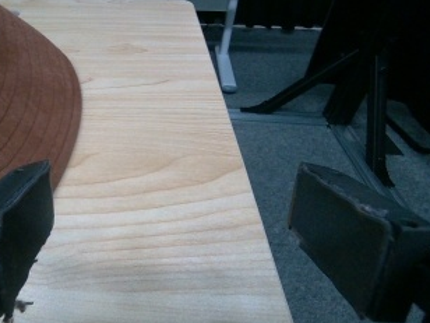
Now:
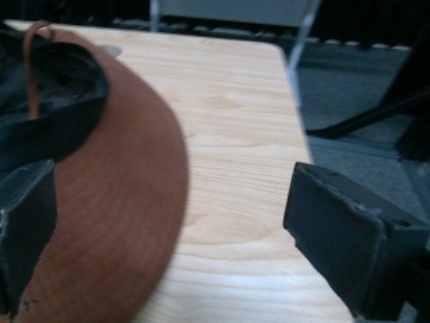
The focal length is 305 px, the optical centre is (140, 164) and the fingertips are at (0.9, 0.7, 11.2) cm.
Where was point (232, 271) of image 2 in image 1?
[124, 208]
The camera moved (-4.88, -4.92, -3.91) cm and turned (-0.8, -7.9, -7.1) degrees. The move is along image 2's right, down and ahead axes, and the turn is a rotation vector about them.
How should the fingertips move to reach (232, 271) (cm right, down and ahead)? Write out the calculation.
Match in image 1: (124, 208)
Lens distortion: small
Without the rotation = (124, 208) rotated by (0.8, 7.9, 7.1) degrees = (161, 204)
Parallax in x = 161 - 232 = -71 px
Pixels from centre = 161 - 140 = 21 px
Depth = (focal length * move right - pixels from centre * move ahead) / parallax = (305 * (-4.88) - 21 * (-3.91)) / (-71) = (-1488.4 - (-82.11)) / (-71) = -1406.29 / (-71) = 19.8 cm
Right of the camera = (x - centre x) * depth / focal length = (232 - 140) * 19.8 / 305 = 6.0 cm
Down from the camera = (y - centre y) * depth / focal length = (271 - 164) * 19.8 / 305 = 6.9 cm
From the fingertips = (right, down, depth) - fingertips = (6.0, 6.9, 19.8) - (0.9, 0.7, 11.2) = (5.1, 6.2, 8.6) cm
If I closed now, would that point be between the fingertips? no
